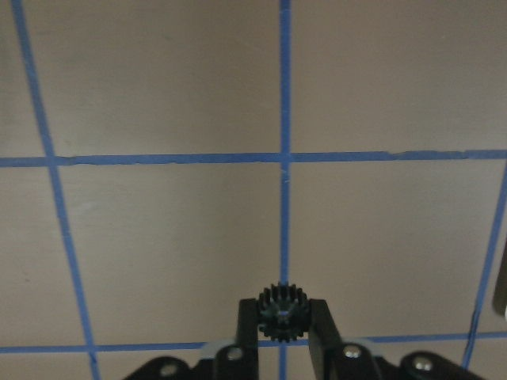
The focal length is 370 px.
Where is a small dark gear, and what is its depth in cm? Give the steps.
Position in the image: (283, 306)
Opposite edges: (283, 285), (283, 340)
Size in the image = 340 - 285 = 55 px
Physical size ≈ 2.2 cm
Depth = focal length · physical size / size in the image = 370 · 2.2 / 55 = 14.8 cm
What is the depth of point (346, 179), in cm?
38.8
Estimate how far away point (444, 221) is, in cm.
40.8
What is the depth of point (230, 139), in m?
0.370
